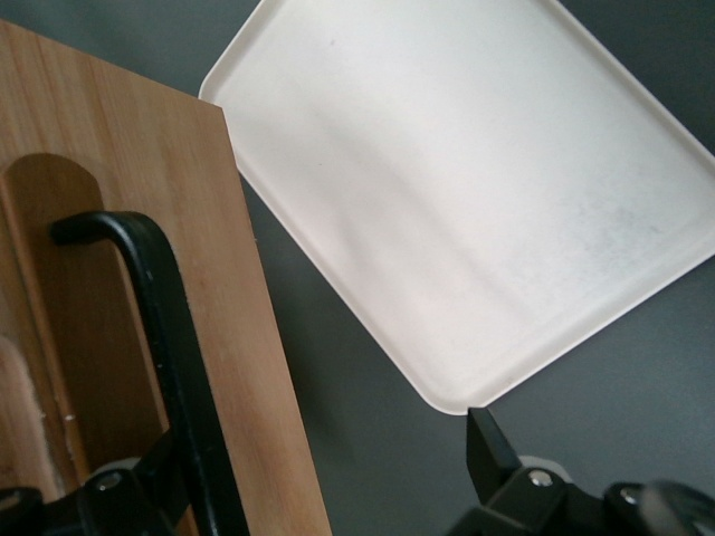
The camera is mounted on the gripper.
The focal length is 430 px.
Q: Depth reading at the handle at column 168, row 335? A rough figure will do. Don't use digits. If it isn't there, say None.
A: One hundred thirteen millimetres
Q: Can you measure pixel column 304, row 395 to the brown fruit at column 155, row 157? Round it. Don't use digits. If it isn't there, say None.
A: None
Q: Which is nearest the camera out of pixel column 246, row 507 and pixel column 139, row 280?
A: Pixel column 139, row 280
